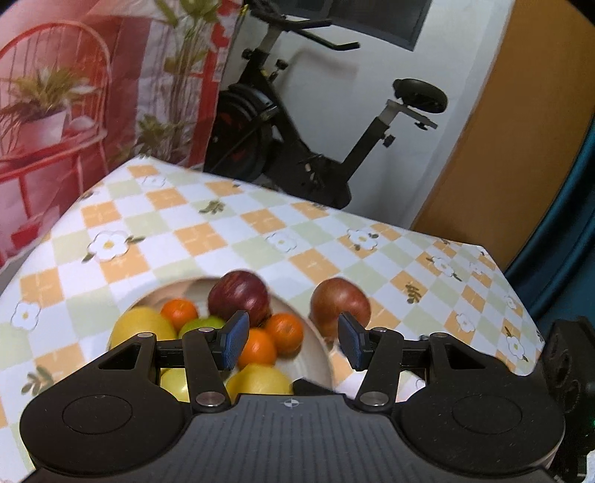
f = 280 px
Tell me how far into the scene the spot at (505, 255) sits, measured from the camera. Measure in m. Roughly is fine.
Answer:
Looks like 0.61 metres.
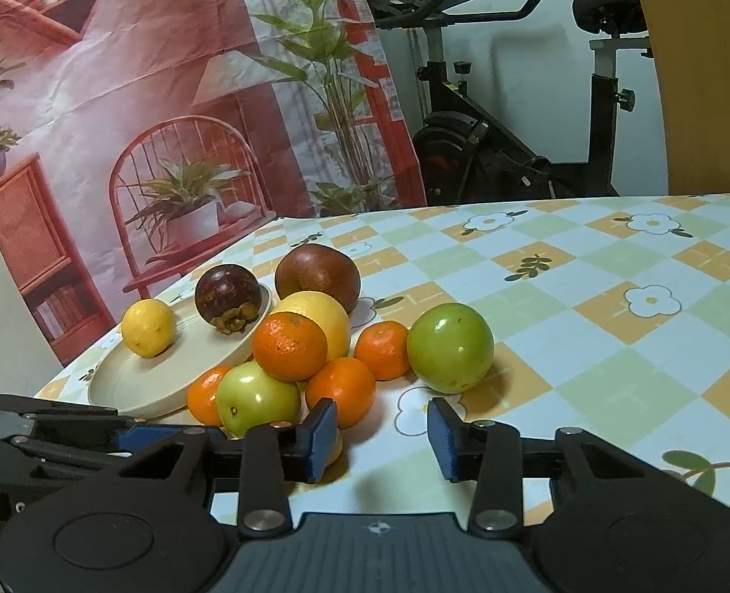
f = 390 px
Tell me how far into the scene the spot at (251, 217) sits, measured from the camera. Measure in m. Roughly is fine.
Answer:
Looks like 1.03 metres.
